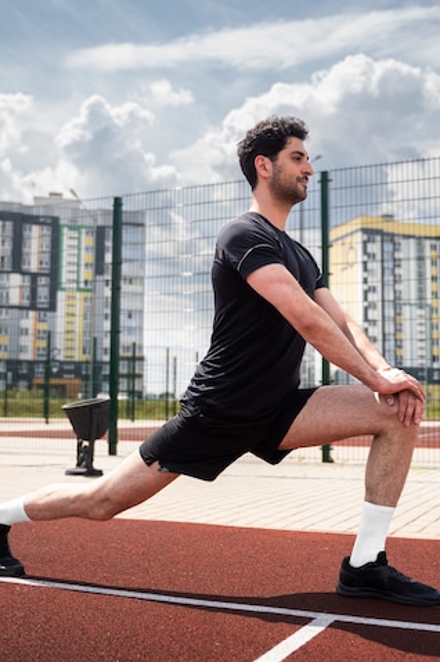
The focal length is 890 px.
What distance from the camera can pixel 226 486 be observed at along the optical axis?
9.17m

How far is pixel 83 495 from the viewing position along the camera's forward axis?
3821 millimetres

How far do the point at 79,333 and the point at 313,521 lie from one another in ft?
83.7

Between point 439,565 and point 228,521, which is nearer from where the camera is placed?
point 439,565

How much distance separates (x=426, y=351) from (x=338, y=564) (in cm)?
814

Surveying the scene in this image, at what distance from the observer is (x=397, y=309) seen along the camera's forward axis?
45.2 ft

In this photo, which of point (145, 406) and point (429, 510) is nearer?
point (429, 510)

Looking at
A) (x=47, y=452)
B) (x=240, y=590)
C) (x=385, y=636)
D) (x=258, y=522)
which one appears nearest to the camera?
(x=385, y=636)

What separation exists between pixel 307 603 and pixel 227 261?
147cm

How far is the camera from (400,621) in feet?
11.2

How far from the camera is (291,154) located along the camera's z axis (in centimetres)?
365

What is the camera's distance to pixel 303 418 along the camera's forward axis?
140 inches

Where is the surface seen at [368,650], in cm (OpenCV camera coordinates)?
(50, 107, 299)

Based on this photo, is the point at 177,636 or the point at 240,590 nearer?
the point at 177,636

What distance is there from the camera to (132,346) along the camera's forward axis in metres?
14.2

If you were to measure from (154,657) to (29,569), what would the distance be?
1.66m

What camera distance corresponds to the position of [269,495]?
27.3ft

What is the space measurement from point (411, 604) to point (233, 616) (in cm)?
75

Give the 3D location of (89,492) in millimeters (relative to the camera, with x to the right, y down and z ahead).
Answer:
(-558, 688, 3801)

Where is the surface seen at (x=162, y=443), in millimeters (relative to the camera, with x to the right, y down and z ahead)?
(-232, 456, 3593)

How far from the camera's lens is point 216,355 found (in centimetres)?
356

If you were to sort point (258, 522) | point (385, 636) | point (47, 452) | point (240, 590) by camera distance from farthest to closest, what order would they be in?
point (47, 452), point (258, 522), point (240, 590), point (385, 636)

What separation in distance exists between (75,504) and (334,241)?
7.78 metres
